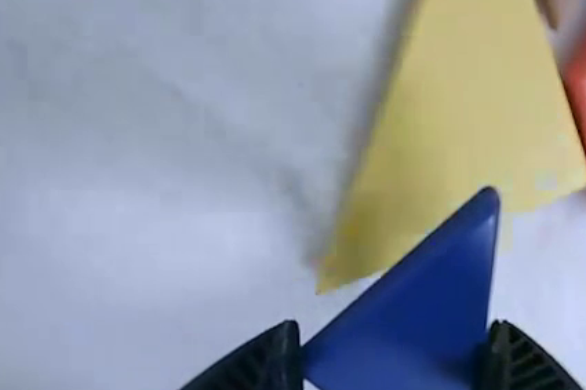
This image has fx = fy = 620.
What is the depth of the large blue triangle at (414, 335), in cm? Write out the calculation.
Real size ≈ 2.9 cm
Edges: (328, 325), (482, 343)
Size in the image = √((482 − 328)² + (343 − 325)²) = 155 px
Distance = focal length × real size ÷ size in the image = 620 × 2.9 ÷ 155 = 11.6 cm
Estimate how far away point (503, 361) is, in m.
0.112
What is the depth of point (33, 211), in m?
0.163
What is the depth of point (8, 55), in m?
0.145
